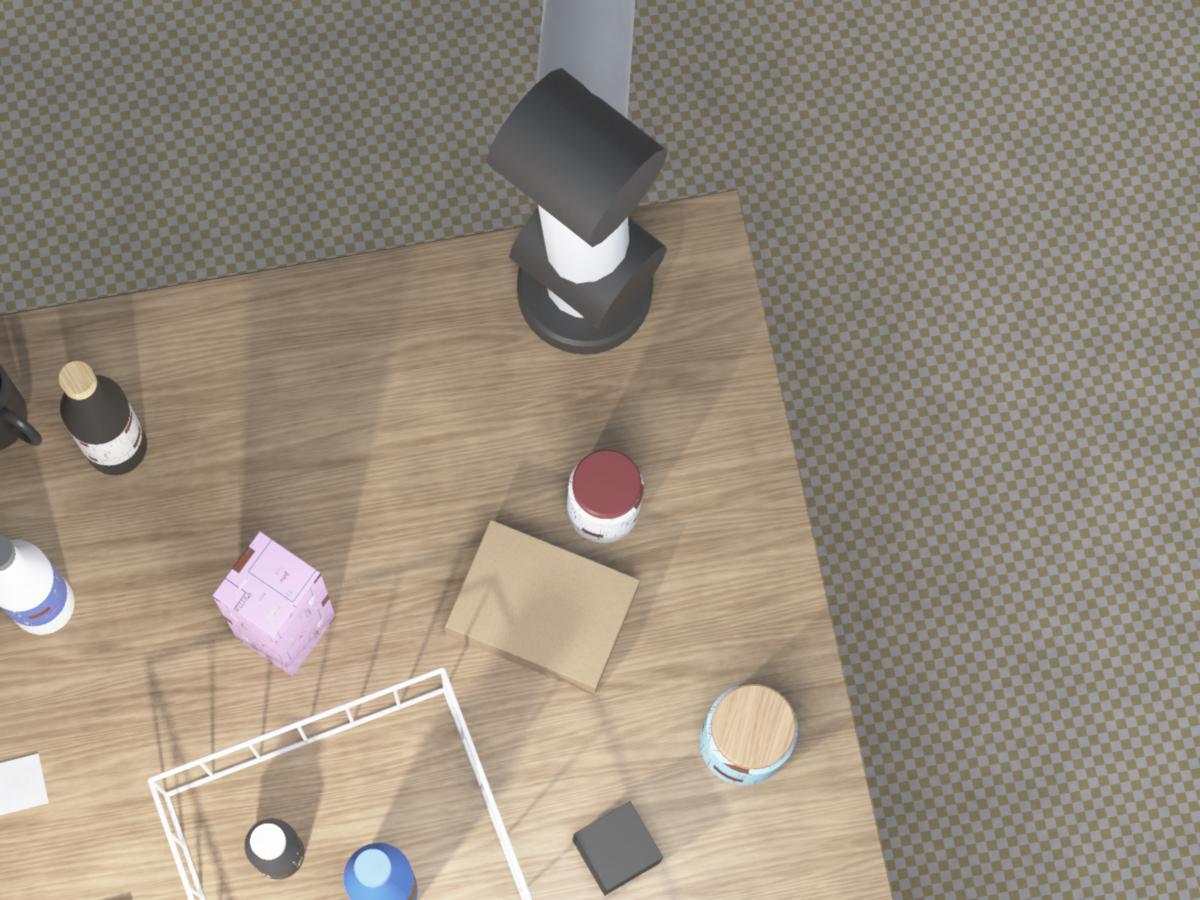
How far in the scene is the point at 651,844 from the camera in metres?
2.281

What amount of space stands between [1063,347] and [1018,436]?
0.452 feet

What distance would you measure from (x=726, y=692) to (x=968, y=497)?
41.05 inches

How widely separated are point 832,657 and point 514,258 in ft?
1.582

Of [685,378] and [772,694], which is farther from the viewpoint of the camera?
[685,378]

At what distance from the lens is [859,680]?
10.463ft

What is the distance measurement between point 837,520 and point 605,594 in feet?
3.080

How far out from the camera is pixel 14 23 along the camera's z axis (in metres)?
3.372

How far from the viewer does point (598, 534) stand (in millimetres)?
2373

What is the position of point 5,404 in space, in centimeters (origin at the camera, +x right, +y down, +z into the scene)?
(-54.9, -4.2, 232.9)

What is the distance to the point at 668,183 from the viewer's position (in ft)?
10.987

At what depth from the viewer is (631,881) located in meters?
2.331

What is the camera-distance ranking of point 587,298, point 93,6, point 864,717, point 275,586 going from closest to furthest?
point 275,586 → point 587,298 → point 864,717 → point 93,6

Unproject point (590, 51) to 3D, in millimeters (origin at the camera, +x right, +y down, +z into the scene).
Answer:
(-8, -328, 2076)

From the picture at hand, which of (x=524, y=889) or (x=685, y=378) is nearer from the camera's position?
(x=524, y=889)

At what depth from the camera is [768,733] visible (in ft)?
7.424

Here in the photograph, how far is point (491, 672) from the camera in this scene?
2.376 m

